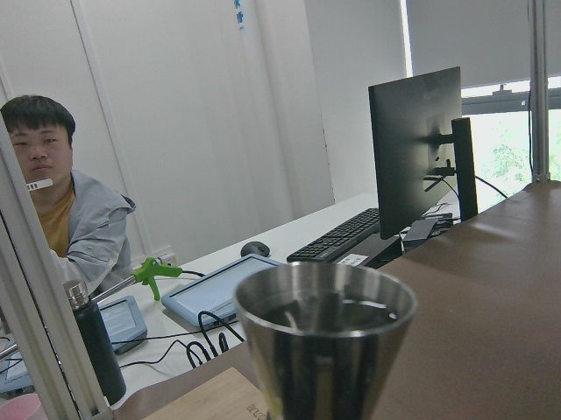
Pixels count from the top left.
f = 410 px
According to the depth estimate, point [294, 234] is 1.36 metres from the camera.
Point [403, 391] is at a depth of 0.48 metres.
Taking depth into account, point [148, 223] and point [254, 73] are 1.10 metres apart.
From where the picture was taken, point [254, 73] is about 2.37 metres away.
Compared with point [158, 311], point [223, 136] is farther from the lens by 1.66 metres.
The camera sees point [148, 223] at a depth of 2.47 metres.
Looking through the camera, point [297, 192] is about 2.57 metres away.
